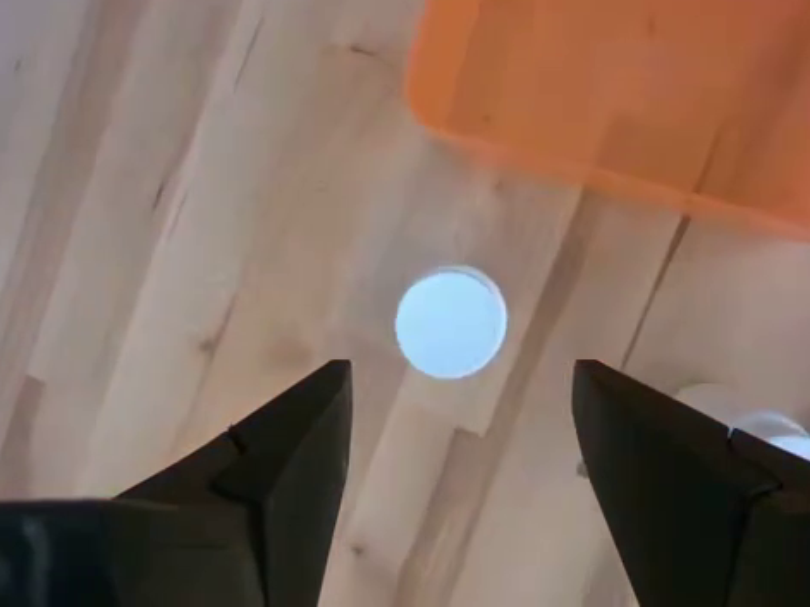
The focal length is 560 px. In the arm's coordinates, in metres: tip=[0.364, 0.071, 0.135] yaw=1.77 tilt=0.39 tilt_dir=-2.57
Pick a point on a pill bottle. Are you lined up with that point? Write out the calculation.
Pill bottle: pixel (451, 324)
Going straight down, the gripper lands at: (486, 353)
Gap right in the picture ≈ -0.011 m
Gap up in the picture ≈ 0.009 m
Picture right, in the arm's axes = (cos(yaw), sin(yaw)) = (cos(1.77), sin(1.77)) = (-0.198, 0.980)
Picture up, in the arm's axes = (-sin(yaw), cos(yaw)) = (-0.980, -0.198)
Move = gap right × picture right + gap up × picture up = -0.011 × (-0.198, 0.980) + 0.009 × (-0.980, -0.198) = (-0.007, -0.013) m
Goal = tip + move = (0.364, 0.071) + (-0.007, -0.013) = (0.357, 0.058) m
Distance to move = √((-0.007)² + (-0.013)²) = 0.015 m
Lined up (within 0.02 m)? 0.015 < 0.02, so yes
